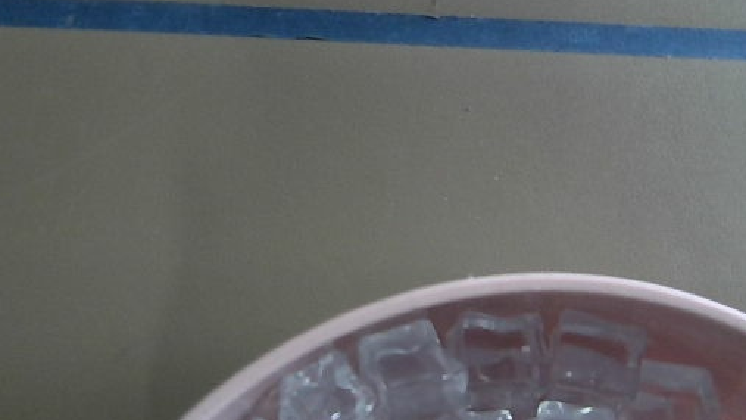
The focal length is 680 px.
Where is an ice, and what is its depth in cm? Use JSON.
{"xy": [499, 350], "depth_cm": 18.2}
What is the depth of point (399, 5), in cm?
22.7
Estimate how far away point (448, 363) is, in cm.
17.9
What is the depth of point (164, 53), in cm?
22.3
